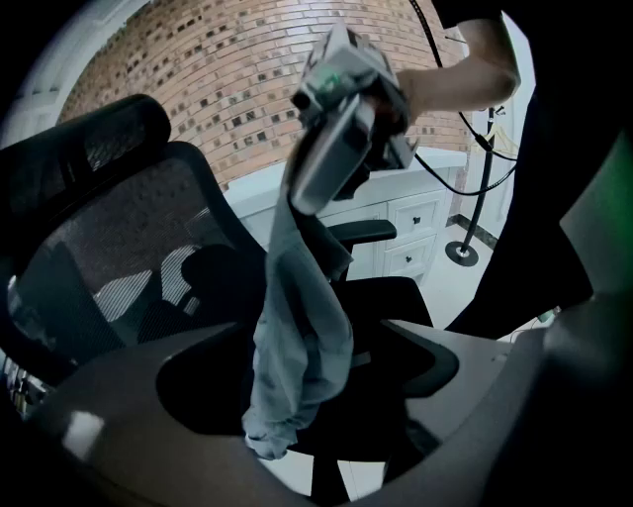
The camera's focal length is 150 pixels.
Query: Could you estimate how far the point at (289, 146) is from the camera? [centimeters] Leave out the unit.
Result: 69.8
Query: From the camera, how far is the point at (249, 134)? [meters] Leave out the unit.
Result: 0.617
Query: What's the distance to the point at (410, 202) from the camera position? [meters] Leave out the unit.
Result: 0.606
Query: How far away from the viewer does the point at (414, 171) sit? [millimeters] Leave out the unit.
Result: 518
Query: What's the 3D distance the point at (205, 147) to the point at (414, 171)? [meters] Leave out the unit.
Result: 1.036
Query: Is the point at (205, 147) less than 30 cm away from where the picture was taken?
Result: no
